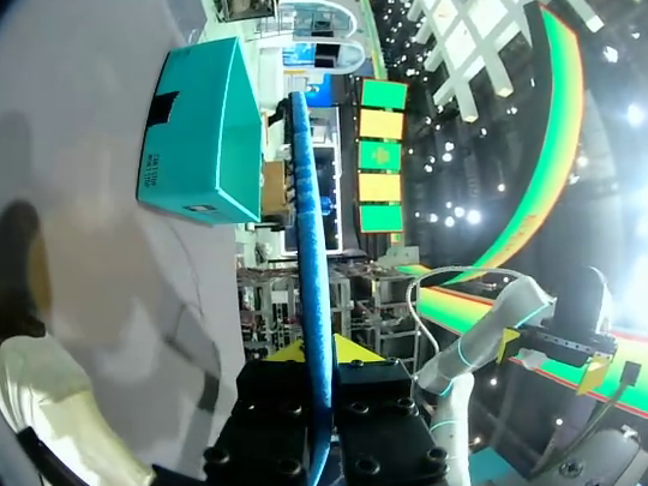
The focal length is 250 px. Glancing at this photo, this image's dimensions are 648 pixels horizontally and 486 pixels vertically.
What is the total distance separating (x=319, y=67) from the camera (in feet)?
17.676

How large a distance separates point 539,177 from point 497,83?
2.169 meters

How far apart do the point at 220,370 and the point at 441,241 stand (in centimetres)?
660.7

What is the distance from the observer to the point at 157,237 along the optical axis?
375 millimetres

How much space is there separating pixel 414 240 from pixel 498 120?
169.87 inches

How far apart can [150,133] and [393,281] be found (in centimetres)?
240.7

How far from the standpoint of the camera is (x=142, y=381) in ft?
0.858

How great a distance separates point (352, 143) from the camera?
6.861 m

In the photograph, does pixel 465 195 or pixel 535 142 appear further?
pixel 465 195

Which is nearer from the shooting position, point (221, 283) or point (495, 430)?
point (221, 283)

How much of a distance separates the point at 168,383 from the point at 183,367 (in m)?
0.070

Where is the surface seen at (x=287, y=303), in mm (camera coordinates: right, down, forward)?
(-377, 611, 2532)

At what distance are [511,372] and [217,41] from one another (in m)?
6.066

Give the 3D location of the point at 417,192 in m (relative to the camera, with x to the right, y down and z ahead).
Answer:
(2.745, -1.502, 7.086)

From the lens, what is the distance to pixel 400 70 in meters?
6.562

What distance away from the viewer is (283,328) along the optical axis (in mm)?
2402

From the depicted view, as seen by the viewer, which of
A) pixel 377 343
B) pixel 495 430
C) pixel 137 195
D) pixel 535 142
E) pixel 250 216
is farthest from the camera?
pixel 495 430

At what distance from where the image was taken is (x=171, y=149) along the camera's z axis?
309 mm

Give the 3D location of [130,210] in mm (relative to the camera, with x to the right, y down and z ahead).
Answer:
(-283, -47, 289)

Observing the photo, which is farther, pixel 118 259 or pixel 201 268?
pixel 201 268

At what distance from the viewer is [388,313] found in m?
2.431

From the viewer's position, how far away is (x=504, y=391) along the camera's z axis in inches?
146.41

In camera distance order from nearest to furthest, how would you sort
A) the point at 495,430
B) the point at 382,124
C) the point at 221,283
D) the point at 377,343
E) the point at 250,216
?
the point at 250,216
the point at 221,283
the point at 377,343
the point at 495,430
the point at 382,124
